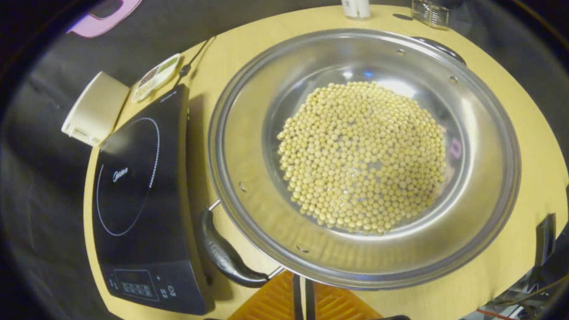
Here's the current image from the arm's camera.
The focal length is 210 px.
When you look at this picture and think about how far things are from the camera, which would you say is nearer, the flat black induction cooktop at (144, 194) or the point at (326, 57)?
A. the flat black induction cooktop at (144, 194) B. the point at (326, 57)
A
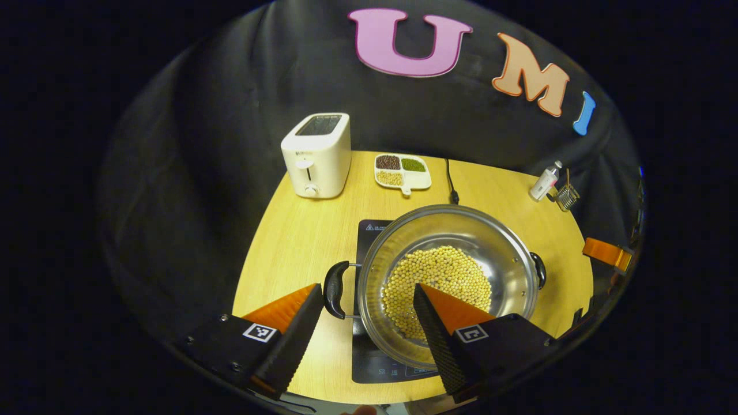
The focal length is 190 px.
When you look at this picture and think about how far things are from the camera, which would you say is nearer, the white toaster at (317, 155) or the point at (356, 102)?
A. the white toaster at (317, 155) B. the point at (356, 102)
A
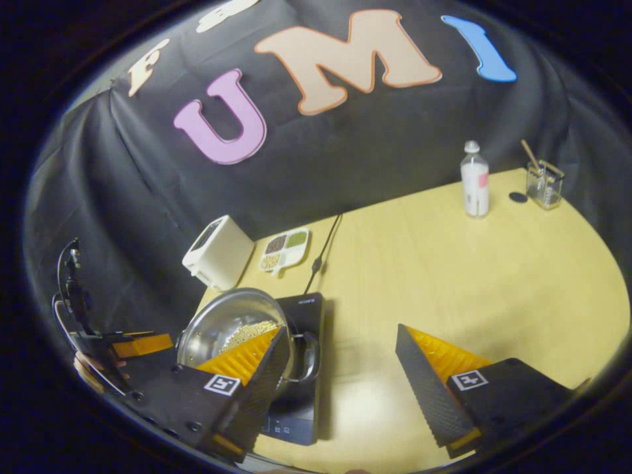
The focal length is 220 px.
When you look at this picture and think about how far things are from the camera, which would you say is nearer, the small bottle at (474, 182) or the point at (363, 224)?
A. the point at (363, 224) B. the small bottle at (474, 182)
B
